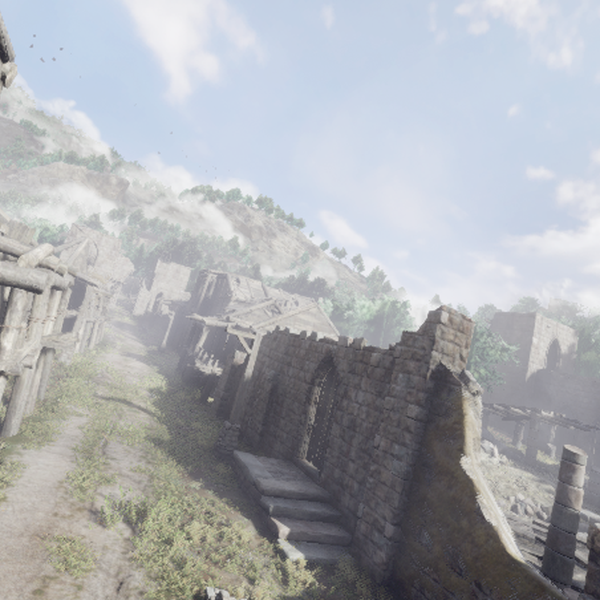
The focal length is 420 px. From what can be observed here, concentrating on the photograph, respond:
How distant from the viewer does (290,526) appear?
38.3ft

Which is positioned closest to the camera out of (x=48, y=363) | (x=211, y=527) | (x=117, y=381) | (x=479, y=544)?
(x=479, y=544)

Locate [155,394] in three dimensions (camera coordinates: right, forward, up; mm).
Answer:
(-7806, 23215, -5013)

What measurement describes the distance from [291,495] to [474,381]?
20.9 ft

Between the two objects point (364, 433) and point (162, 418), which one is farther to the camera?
point (162, 418)

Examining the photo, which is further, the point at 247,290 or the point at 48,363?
the point at 247,290

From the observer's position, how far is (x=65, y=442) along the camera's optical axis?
12.9m

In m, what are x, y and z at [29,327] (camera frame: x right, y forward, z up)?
(-8.22, 12.75, -0.78)

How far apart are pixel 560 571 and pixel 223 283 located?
44.4 m

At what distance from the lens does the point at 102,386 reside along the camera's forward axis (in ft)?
70.6

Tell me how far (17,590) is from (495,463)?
2335 cm

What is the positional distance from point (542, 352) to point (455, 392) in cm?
3171

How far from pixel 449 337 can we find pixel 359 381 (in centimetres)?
365

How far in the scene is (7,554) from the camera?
7711mm

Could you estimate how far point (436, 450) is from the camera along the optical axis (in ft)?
35.1

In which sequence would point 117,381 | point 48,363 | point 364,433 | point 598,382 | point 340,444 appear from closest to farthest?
point 364,433 → point 340,444 → point 48,363 → point 117,381 → point 598,382

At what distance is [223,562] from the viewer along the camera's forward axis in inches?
387

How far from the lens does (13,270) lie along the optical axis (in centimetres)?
1070

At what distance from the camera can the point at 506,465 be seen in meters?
24.4

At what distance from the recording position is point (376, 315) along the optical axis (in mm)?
43732

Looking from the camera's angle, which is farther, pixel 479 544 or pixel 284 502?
pixel 284 502

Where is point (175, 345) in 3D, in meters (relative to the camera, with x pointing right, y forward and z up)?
(-15.70, 53.71, -5.54)

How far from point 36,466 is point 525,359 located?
36.6 m
